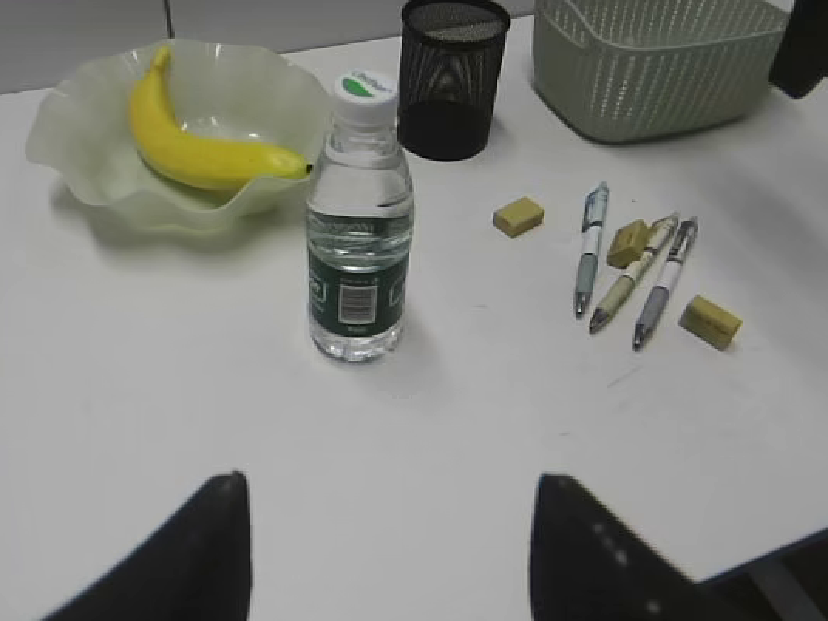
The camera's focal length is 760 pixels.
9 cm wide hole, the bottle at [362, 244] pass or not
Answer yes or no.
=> Yes
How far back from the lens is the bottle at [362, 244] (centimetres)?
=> 38.3 cm
